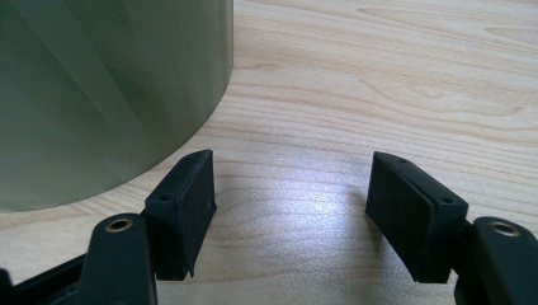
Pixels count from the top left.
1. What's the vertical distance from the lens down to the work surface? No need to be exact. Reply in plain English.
It's 11 centimetres up.
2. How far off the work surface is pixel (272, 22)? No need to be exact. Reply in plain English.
Its height is 0 centimetres.
